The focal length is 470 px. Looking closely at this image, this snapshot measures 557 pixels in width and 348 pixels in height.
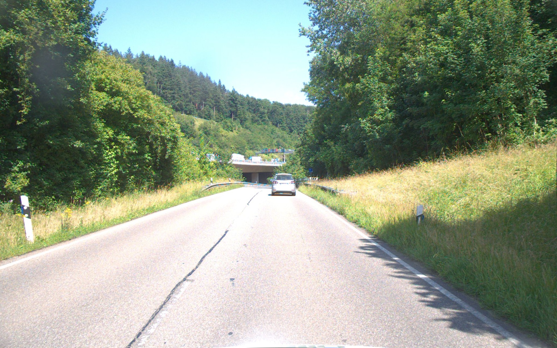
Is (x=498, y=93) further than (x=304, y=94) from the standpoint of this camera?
No

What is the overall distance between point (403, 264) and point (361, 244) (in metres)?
2.27

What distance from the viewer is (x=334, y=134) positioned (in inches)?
2397

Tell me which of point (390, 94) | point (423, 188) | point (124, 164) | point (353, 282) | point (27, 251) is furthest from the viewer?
point (390, 94)

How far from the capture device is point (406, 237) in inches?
365

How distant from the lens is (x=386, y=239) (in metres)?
10.6

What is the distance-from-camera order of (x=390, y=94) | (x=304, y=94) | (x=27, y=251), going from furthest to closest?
1. (x=304, y=94)
2. (x=390, y=94)
3. (x=27, y=251)

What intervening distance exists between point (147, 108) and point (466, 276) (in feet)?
64.0

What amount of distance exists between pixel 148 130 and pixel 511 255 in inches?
801

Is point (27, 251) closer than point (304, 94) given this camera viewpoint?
Yes

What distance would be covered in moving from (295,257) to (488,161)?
39.3 ft

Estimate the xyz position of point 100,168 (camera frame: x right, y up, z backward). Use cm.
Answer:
(-743, 12, -1907)

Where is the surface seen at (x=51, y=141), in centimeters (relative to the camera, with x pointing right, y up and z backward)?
(-693, 85, -1401)

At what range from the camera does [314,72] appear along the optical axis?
5378 cm

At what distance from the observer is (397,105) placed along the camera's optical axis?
36658 millimetres

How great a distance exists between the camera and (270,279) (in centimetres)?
702

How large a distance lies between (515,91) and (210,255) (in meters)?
21.8

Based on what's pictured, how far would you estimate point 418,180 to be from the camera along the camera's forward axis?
20.1 m

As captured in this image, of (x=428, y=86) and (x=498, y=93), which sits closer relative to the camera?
(x=498, y=93)

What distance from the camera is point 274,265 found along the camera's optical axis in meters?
7.86

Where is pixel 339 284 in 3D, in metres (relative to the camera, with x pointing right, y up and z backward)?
(0.79, -1.51, -6.55)

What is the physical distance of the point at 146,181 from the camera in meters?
24.6

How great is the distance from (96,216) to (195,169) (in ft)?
111
